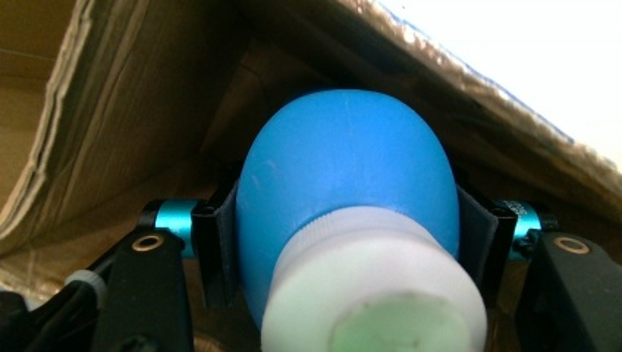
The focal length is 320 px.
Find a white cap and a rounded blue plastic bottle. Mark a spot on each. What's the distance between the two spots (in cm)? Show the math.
White cap: at (374, 292), depth ≈ 5.0 cm
Rounded blue plastic bottle: at (346, 201), depth ≈ 7.3 cm
Difference in the image plane ≈ 1.3 cm
Depth difference = 7.3 − 5.0 = 2.3 cm
Total distance = √(difference in the image plane² + depth difference²) = √(1.3² + 2.3²) = 2.6 cm
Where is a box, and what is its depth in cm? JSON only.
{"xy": [216, 56], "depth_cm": 16.4}
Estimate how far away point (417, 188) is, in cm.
7.9
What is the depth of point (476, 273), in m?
0.083
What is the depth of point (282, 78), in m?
0.219
